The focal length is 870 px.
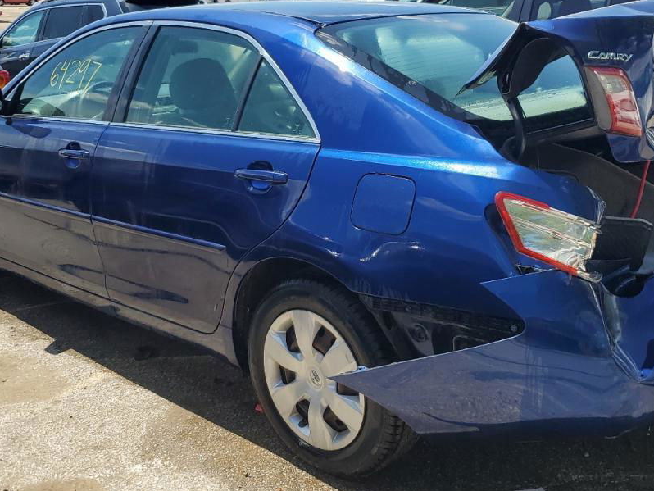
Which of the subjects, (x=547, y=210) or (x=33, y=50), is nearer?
(x=547, y=210)

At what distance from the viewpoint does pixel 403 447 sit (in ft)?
9.57

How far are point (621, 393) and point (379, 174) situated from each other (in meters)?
0.98

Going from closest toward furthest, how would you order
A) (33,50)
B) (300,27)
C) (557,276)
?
(557,276)
(300,27)
(33,50)

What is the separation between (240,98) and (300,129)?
0.39m

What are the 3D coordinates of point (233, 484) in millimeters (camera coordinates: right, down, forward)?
(-331, 852, 3128)

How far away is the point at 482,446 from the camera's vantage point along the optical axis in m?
3.29

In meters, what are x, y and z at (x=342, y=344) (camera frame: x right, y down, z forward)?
(0.05, 0.33, 2.87)

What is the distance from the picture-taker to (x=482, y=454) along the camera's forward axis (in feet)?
10.7

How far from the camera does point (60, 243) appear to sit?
4.13 meters

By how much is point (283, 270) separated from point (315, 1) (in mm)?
1411

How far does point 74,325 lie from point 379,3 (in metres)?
2.34

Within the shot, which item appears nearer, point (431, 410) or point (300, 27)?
point (431, 410)

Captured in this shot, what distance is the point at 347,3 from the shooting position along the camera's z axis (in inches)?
151

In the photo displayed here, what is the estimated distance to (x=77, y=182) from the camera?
154 inches

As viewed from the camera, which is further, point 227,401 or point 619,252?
point 227,401

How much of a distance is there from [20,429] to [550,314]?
2.28 meters

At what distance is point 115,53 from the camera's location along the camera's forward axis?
13.1ft

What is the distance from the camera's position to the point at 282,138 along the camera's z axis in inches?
122

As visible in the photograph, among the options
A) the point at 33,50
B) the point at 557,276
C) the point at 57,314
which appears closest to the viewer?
the point at 557,276

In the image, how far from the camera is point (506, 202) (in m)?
2.51

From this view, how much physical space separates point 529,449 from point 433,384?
0.85 metres

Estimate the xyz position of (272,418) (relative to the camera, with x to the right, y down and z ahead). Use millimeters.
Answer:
(-202, 642, 3251)
